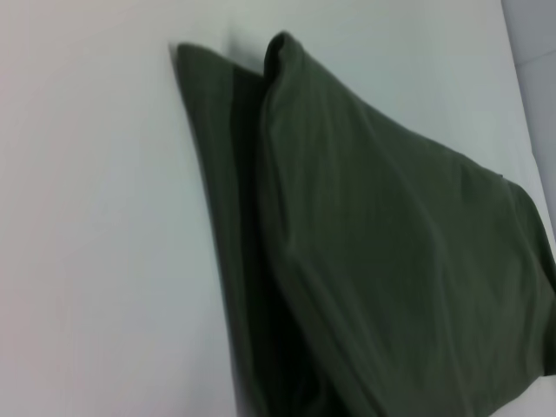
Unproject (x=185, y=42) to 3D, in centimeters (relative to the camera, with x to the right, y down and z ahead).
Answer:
(-3.8, -7.4, 23.3)

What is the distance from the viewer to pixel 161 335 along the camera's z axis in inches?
7.26

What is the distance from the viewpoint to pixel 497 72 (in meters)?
0.841

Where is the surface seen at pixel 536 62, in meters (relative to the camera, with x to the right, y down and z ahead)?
(0.494, -0.280, 0.999)

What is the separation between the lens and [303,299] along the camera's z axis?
0.236 m

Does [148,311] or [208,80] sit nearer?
[148,311]

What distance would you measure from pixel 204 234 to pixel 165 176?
0.028 m

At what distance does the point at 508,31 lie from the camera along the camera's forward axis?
3.430 feet

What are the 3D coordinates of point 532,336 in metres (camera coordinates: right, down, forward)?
(0.254, 0.122, 0.523)

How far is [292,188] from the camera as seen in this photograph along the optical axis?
0.256 meters

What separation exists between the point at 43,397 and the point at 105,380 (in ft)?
0.067

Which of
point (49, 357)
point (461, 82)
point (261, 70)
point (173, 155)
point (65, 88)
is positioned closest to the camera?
point (49, 357)

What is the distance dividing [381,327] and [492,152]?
44.4 centimetres

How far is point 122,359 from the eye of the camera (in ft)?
0.556

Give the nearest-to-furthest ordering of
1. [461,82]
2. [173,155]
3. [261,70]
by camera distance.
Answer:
[173,155] → [261,70] → [461,82]

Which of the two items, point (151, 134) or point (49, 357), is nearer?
point (49, 357)

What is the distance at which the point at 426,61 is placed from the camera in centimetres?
51.8

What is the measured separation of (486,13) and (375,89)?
62.6 cm

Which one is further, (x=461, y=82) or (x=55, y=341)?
(x=461, y=82)

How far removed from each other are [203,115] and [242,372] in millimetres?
109

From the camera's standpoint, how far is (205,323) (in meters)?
0.203

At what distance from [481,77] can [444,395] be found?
1.709ft

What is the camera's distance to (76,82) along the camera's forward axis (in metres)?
0.181
